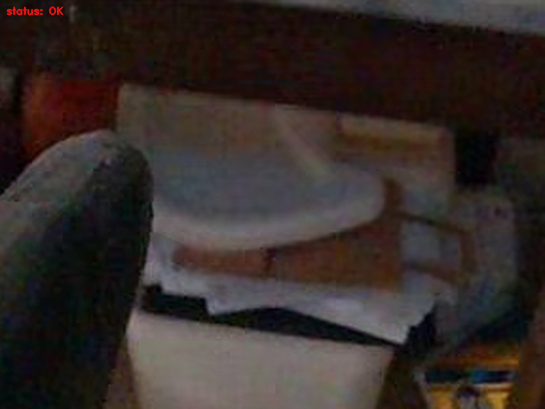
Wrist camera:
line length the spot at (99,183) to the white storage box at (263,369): 78.5 centimetres
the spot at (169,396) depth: 92.3 centimetres
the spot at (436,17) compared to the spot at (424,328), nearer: the spot at (436,17)
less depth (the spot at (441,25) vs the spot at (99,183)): the spot at (99,183)
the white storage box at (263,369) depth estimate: 85.2 centimetres
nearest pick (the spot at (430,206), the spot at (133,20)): the spot at (133,20)
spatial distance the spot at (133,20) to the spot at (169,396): 63.2 centimetres
